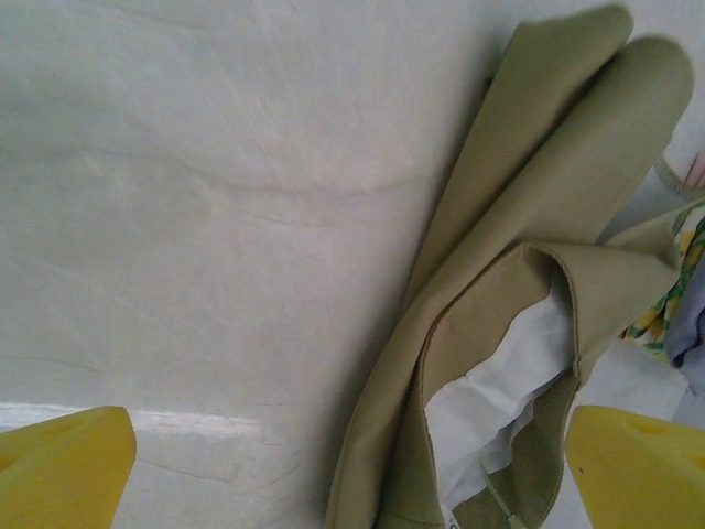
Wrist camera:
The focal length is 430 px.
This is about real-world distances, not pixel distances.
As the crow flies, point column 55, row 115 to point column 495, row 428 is 26.5 cm.
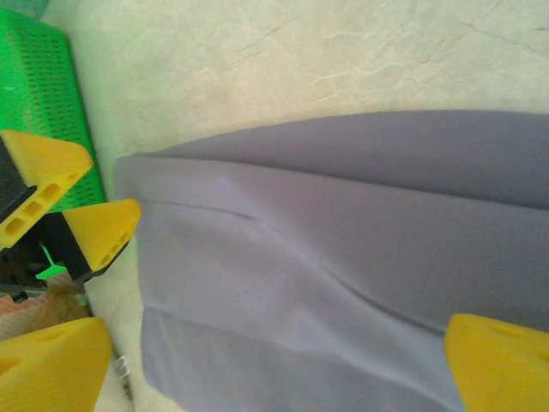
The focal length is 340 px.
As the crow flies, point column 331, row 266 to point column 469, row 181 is 7.7 cm.
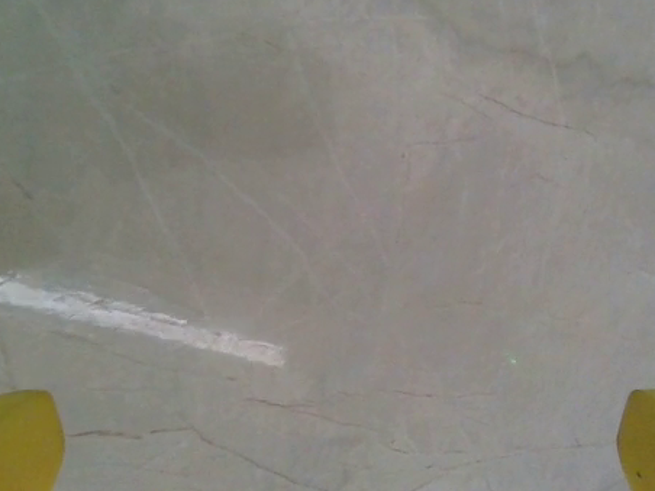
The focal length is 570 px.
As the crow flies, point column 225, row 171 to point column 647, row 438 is 8.9 cm.
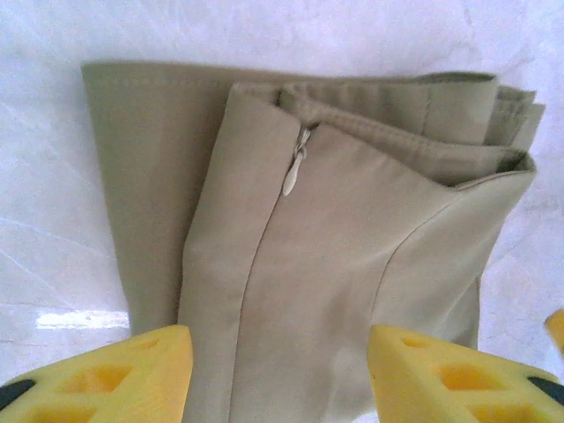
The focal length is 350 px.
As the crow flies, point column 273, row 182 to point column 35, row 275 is 9.8 cm.
